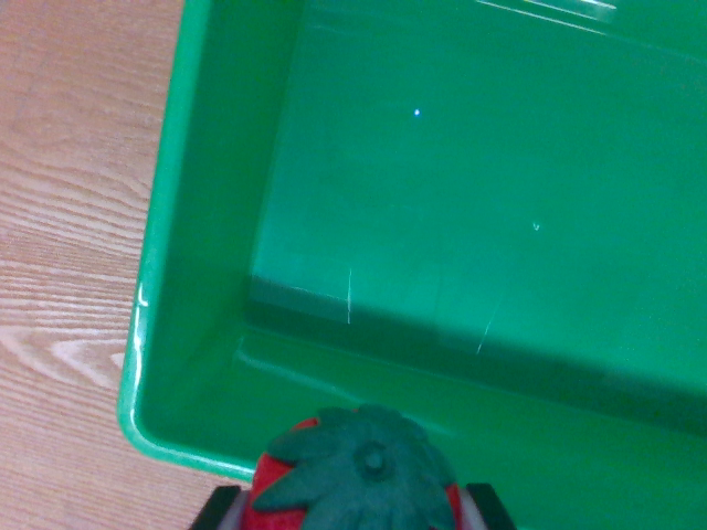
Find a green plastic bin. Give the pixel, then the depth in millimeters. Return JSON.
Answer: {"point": [166, 287], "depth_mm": 208}
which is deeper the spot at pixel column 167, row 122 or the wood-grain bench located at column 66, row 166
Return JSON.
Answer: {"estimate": "wood-grain bench located at column 66, row 166"}
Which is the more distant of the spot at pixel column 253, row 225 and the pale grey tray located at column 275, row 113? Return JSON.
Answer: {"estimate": null}
